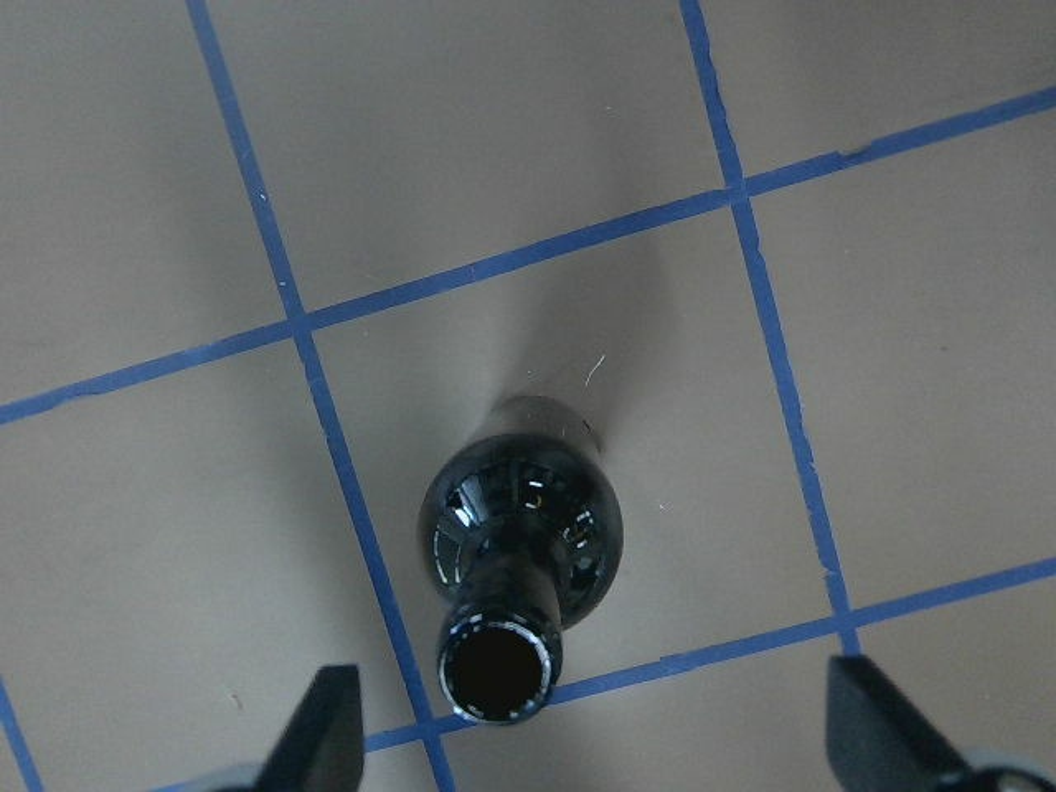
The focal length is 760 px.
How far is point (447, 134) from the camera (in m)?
0.392
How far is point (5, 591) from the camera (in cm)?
43.5
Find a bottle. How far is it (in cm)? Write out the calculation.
Location: (518, 523)
Endpoints: (431, 570), (621, 546)
Size in pixels = sqrt((621 - 431)**2 + (570 - 546)**2) = 192 px
Real size ~ 6.5 cm
Depth = focal length * real size / size in pixels = 760 * 6.5 / 192 = 25.7 cm
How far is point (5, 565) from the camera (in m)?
0.433
